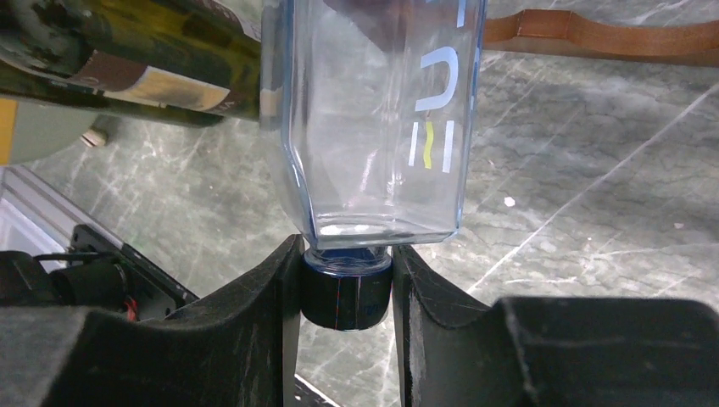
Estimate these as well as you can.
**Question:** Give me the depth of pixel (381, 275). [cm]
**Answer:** I'd say 11.6cm.

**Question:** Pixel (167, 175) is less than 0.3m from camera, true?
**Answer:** No.

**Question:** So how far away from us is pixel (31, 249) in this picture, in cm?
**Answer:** Its depth is about 52.4cm.

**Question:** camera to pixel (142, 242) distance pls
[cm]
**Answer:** Estimated at 42.7cm.

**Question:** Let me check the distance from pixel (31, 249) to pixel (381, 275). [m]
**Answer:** roughly 0.636m

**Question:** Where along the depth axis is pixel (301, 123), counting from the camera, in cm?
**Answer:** I'd estimate 10.8cm.

